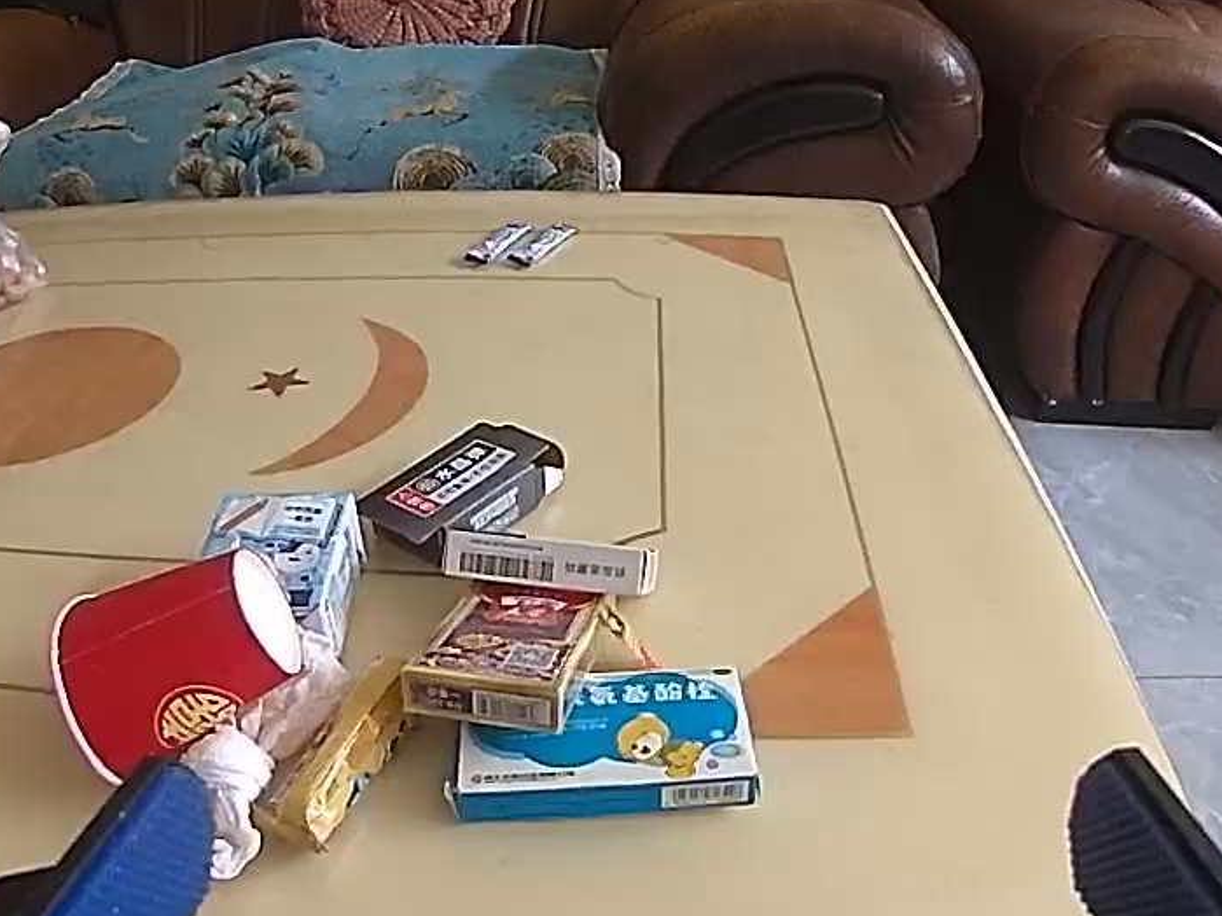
[INFO] measured depth of the red paper cup at pixel (x=170, y=656): 363 millimeters
[INFO] length estimate for the box at pixel (x=645, y=735): 111 millimeters
